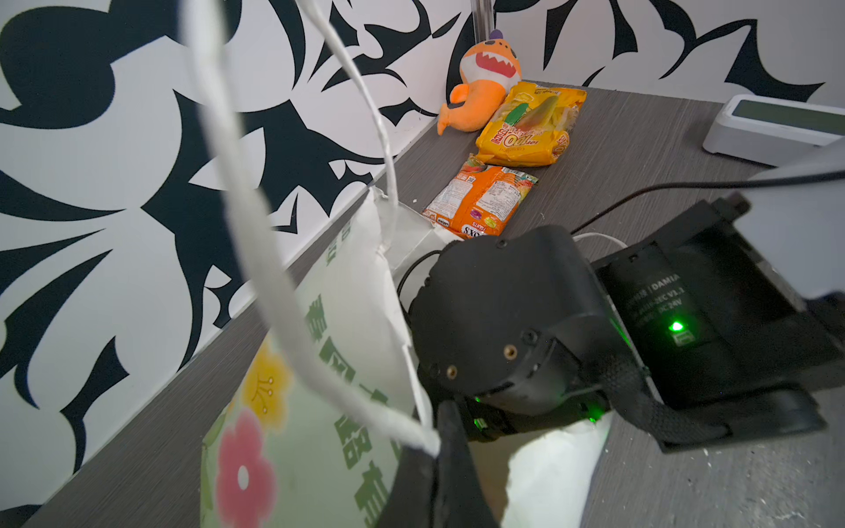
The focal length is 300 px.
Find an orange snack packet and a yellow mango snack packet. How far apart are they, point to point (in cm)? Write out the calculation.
Orange snack packet: pixel (473, 207), depth ≈ 42.8 cm
Yellow mango snack packet: pixel (523, 138), depth ≈ 47.1 cm
Difference in the image plane ≈ 13.9 cm
Depth difference = 47.1 - 42.8 = 4.3 cm
Total distance = √(difference in the image plane² + depth difference²) = √(13.9² + 4.3²) = 14.5 cm
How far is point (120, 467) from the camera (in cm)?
35.9
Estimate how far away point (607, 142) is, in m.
0.49
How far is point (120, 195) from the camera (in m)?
0.34
